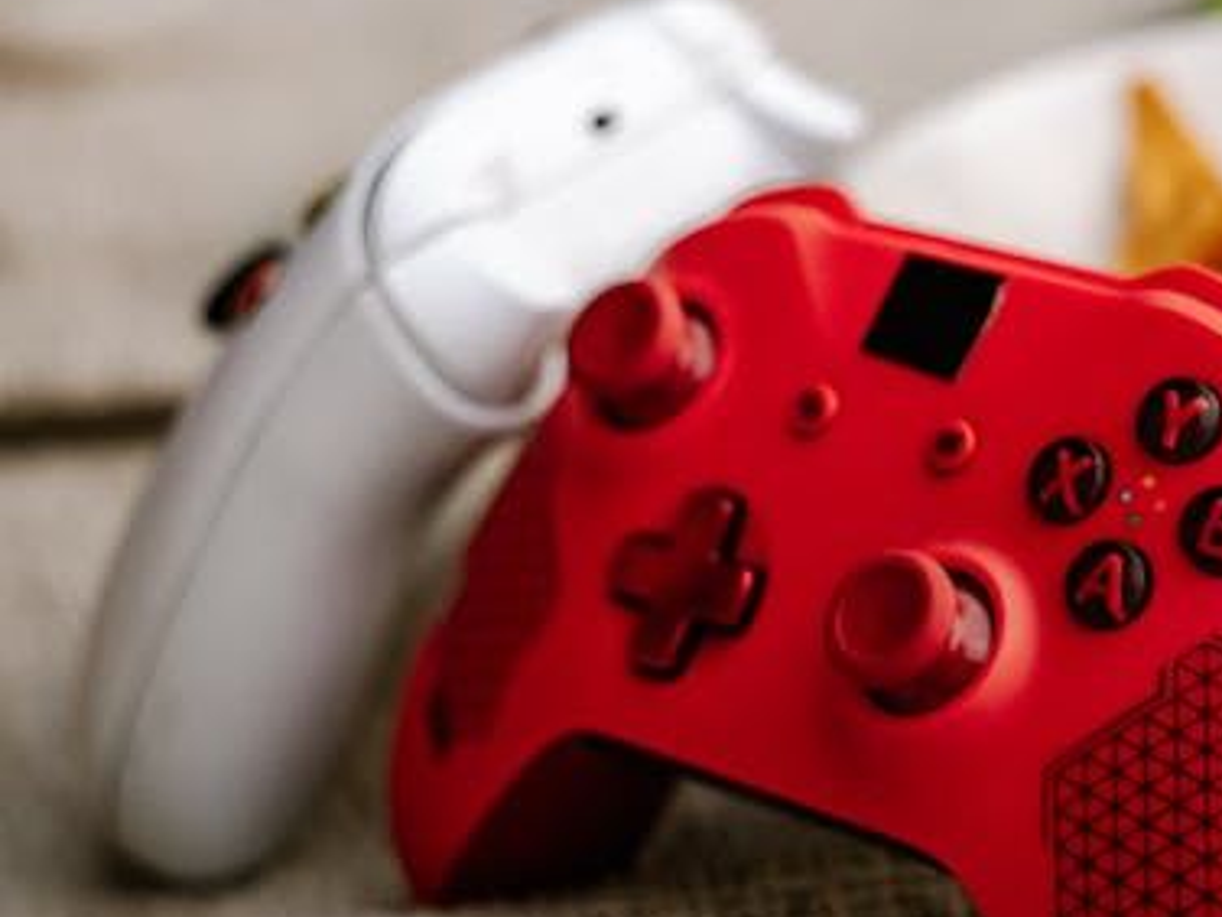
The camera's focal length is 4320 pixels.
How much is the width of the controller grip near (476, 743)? 3.5 centimetres
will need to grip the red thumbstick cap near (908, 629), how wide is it 1.8 centimetres
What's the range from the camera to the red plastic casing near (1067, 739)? 49.2 centimetres
